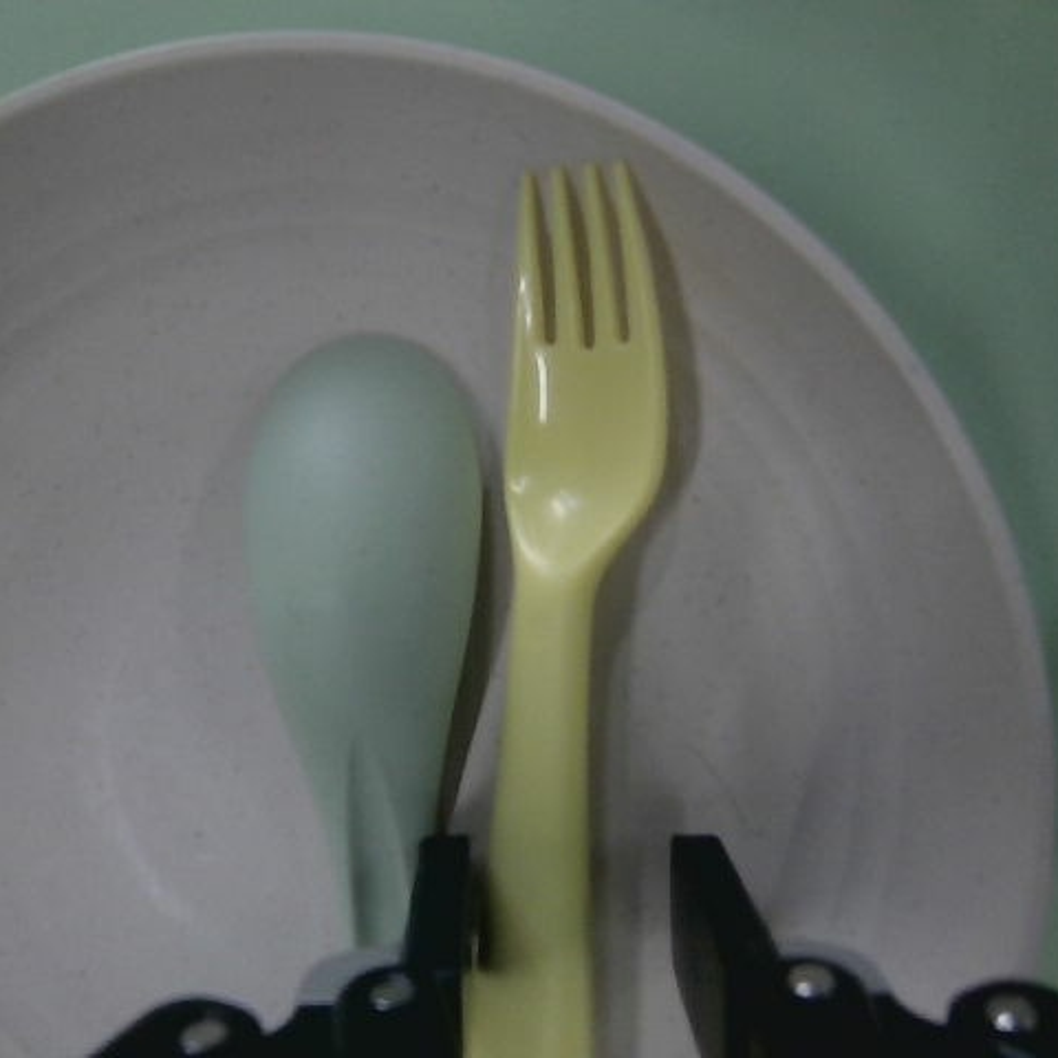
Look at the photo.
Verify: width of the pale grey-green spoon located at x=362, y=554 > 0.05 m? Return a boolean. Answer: false
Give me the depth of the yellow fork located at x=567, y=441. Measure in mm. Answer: about 148 mm
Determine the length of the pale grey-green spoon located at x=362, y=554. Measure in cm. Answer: about 8.6 cm
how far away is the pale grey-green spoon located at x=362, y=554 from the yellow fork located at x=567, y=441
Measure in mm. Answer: about 34 mm
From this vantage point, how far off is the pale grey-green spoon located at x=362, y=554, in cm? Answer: about 14.6 cm
